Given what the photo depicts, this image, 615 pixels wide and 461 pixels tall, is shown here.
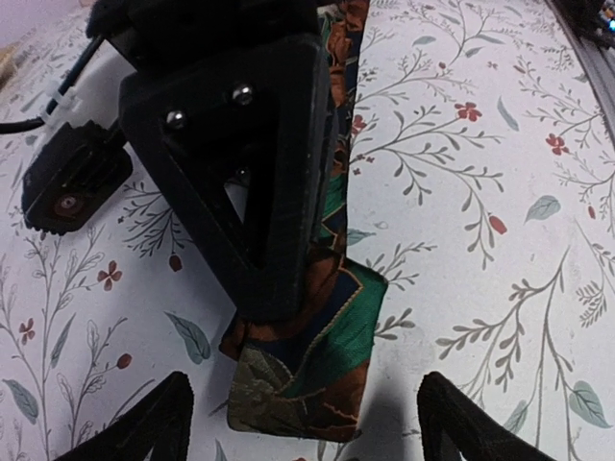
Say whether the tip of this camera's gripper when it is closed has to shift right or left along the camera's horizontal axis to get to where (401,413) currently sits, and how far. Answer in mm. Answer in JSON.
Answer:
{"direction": "right", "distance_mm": 35}

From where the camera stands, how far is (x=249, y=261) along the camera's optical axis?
0.089 metres

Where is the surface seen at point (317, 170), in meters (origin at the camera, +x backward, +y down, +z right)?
(-0.091, -0.015, 0.004)

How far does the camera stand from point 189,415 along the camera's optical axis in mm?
90

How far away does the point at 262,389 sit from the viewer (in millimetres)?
82

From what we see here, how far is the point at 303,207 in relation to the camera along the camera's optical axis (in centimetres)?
8.5

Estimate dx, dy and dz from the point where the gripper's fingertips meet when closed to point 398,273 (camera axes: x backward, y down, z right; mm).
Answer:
(-35, -33, 38)

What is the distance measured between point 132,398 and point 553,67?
1.179 ft

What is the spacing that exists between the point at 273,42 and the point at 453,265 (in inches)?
4.30

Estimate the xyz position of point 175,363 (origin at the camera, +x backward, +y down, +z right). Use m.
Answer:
(-0.116, 0.055, -0.052)

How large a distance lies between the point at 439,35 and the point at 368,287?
0.771 ft

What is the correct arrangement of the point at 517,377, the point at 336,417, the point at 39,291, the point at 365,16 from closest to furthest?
the point at 336,417, the point at 517,377, the point at 39,291, the point at 365,16

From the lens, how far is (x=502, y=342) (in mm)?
111

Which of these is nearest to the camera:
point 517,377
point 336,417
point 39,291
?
point 336,417

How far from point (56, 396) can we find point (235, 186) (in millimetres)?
136

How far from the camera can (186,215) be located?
3.47 inches

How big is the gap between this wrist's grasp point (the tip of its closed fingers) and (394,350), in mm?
39

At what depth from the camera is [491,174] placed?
15.0 centimetres

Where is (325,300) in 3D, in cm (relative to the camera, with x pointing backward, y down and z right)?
(-8.4, 1.9, 0.5)

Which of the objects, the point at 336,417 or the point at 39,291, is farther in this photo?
the point at 39,291

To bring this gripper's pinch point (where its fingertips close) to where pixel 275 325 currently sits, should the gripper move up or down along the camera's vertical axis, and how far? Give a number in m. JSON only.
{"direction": "up", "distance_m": 0.025}

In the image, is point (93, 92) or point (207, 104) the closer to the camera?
point (207, 104)

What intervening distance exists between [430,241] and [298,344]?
0.080 m

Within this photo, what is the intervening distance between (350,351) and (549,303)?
104 mm

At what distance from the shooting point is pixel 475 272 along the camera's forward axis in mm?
126

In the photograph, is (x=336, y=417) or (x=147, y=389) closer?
(x=336, y=417)

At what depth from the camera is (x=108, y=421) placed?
0.340ft
